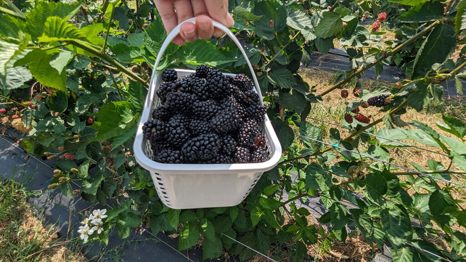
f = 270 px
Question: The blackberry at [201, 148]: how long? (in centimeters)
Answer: around 4.0 cm

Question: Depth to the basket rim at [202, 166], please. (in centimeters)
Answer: Roughly 24.7 cm.

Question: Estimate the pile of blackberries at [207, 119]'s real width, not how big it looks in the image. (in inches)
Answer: It's about 5.0 in across.

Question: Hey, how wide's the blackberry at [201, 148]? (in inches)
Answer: About 1.0 in across.

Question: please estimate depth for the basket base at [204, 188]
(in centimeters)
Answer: The camera is 28.6 cm from the basket base at [204, 188].

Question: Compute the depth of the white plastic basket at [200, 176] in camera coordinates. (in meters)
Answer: Roughly 0.264 m.

